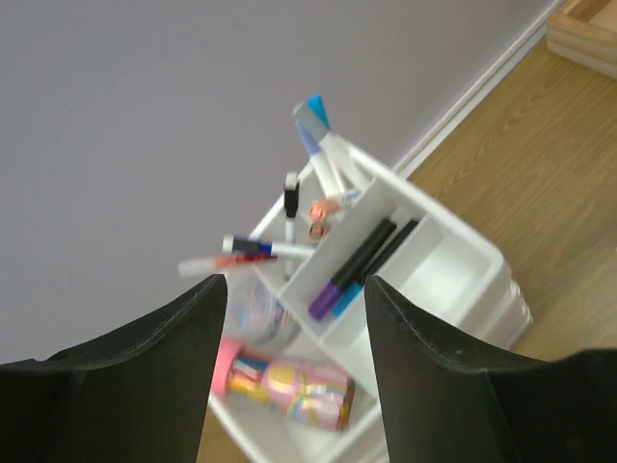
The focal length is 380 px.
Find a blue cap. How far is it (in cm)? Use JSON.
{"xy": [315, 103], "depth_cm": 29.7}
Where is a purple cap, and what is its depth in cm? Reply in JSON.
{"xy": [331, 293], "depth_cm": 31.6}
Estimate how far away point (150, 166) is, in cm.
40.3
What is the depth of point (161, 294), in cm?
52.5
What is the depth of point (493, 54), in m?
0.558
